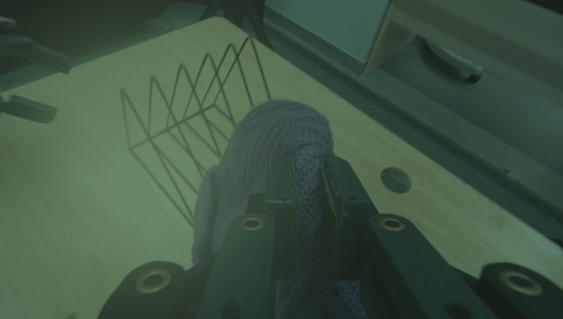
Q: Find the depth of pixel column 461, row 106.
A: about 4.9 ft
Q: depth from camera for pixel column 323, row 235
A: about 0.3 ft
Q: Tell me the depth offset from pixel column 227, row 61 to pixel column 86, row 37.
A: about 2.5 ft
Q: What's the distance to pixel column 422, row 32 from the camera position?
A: about 4.2 ft
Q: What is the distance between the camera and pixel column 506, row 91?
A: about 5.4 ft
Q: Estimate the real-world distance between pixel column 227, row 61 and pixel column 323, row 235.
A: about 1.8 ft
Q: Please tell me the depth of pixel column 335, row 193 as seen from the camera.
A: about 0.3 ft
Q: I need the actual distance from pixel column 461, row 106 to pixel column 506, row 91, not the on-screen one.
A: about 1.3 ft
